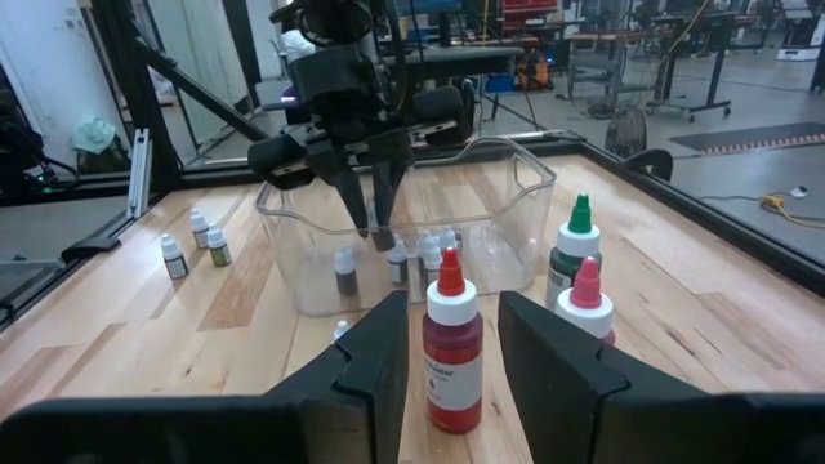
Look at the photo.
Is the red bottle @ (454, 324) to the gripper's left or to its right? Right.
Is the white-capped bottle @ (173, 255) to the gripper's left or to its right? Left.
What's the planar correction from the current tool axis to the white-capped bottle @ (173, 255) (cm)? 26.7 cm left / 12.2 cm down.
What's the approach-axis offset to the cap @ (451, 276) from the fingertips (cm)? Approximately 10.4 cm.
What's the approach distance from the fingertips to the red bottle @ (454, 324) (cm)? Approximately 9.4 cm.
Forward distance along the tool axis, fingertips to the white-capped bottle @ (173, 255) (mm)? Approximately 309 mm.
